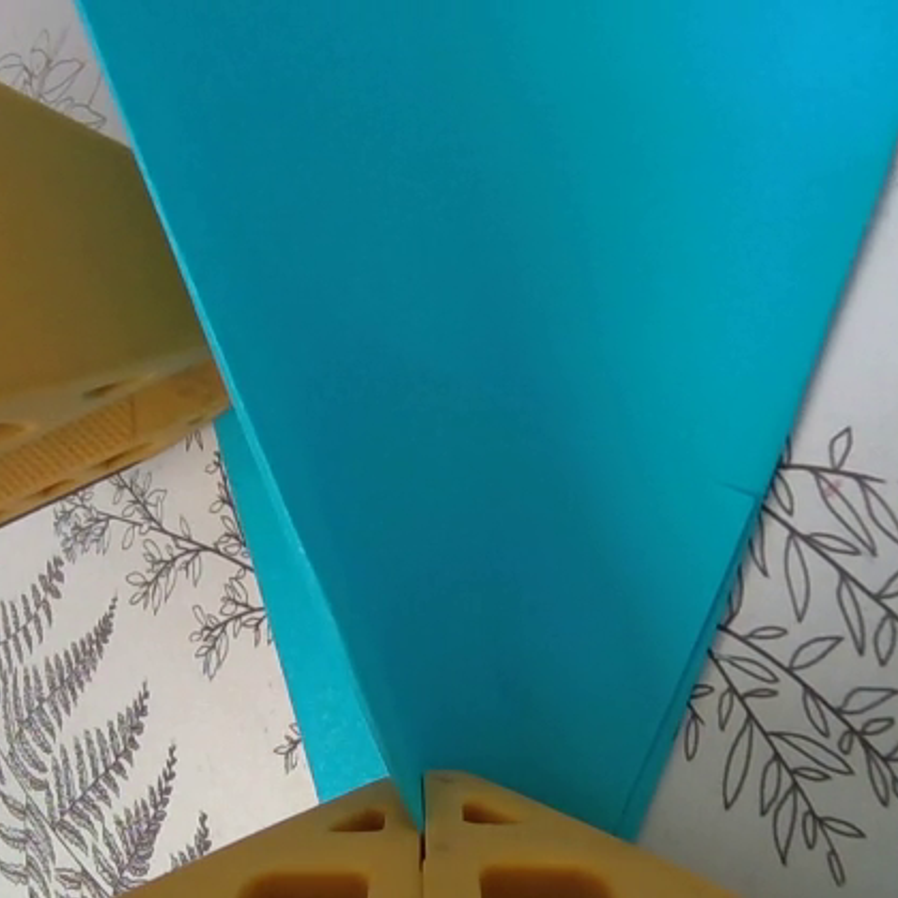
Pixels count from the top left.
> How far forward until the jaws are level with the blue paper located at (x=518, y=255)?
Approximately 2.0 cm
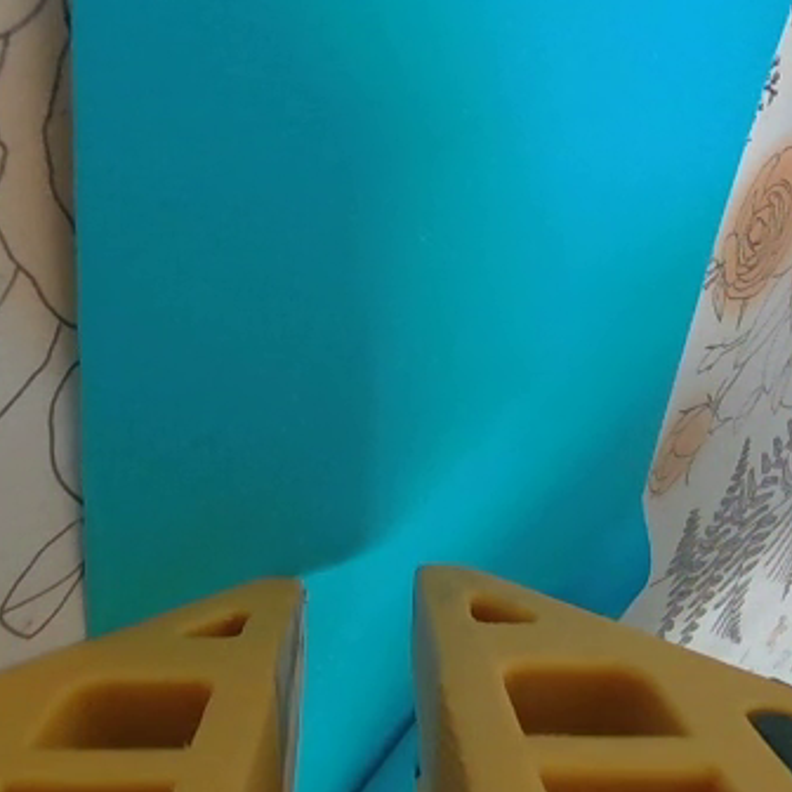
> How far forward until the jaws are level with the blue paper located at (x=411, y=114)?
Approximately 0.6 cm
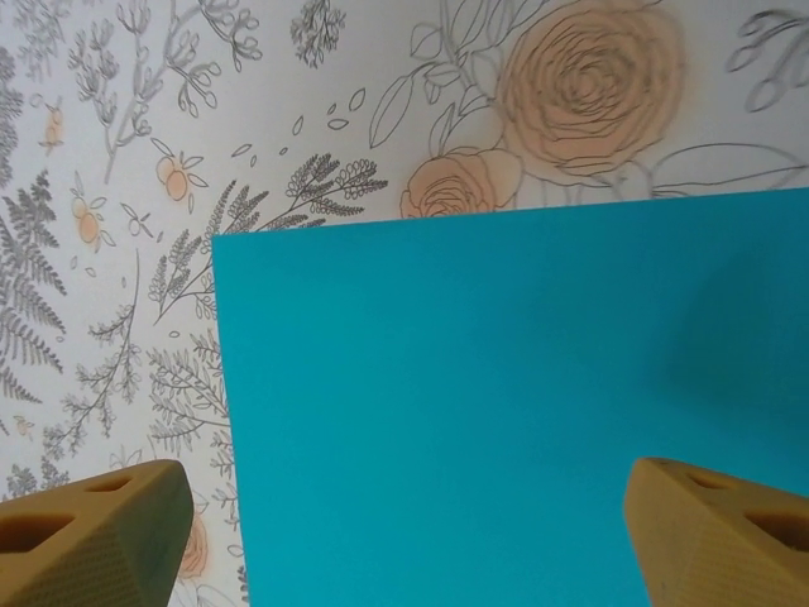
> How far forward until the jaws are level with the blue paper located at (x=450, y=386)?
Approximately 4.2 cm
